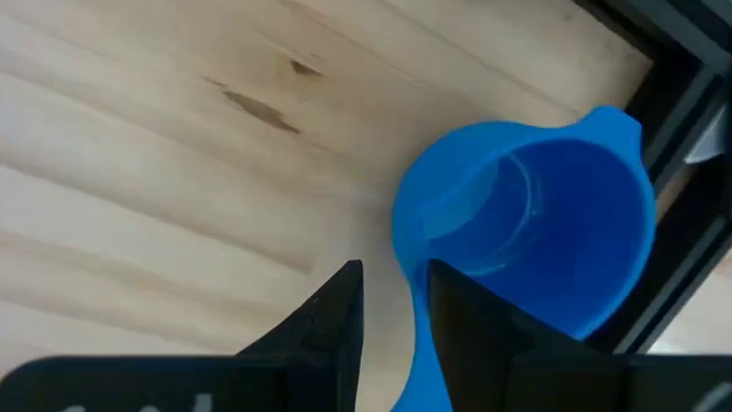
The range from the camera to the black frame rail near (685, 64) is 15.8 centimeters.
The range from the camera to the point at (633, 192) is 13.0 centimeters.
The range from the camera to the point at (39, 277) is 14.0 centimeters.
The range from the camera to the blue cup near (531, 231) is 16.6 centimeters.
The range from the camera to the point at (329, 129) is 14.5 centimeters.
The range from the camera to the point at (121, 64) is 12.4 centimeters.
